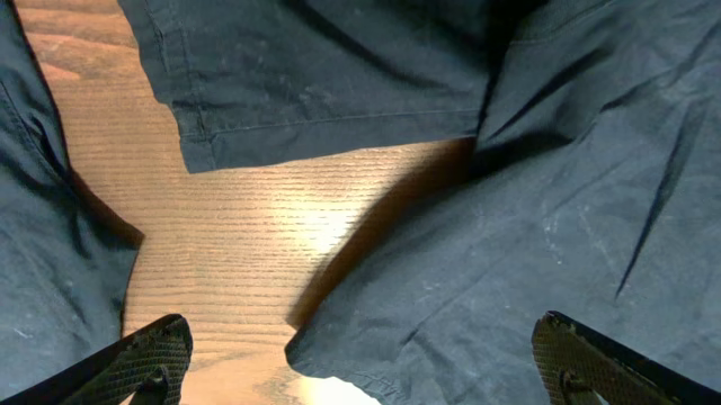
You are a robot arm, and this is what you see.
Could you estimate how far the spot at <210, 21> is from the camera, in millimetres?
Estimated at 181 millimetres.
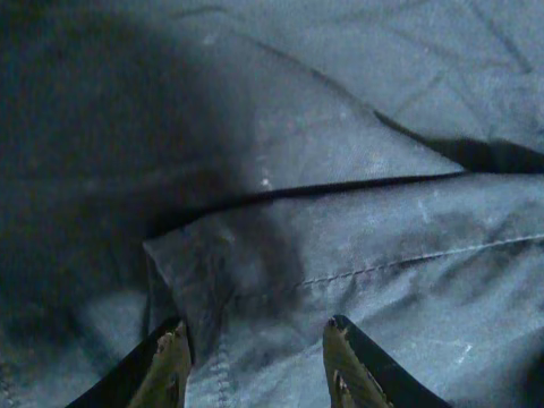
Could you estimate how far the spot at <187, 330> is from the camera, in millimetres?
Estimated at 102 millimetres.
